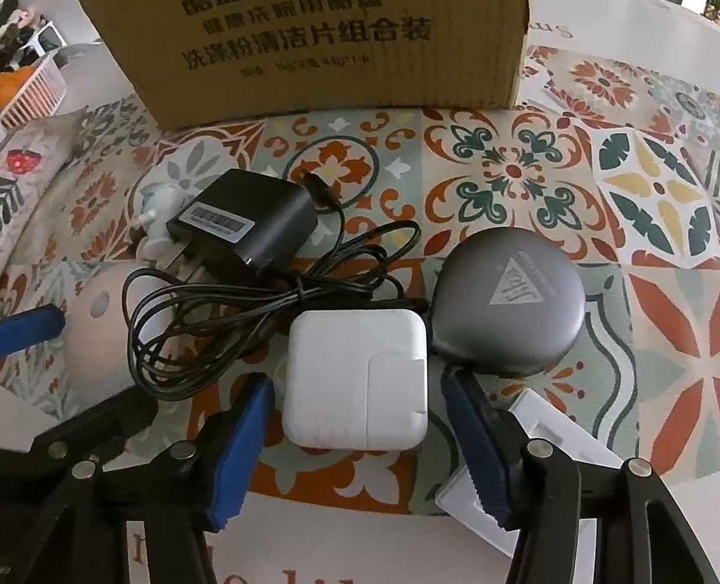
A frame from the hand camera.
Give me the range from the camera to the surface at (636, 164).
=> 0.152 m
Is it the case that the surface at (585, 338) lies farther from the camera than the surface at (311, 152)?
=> no
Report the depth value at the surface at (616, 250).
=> 0.135 m
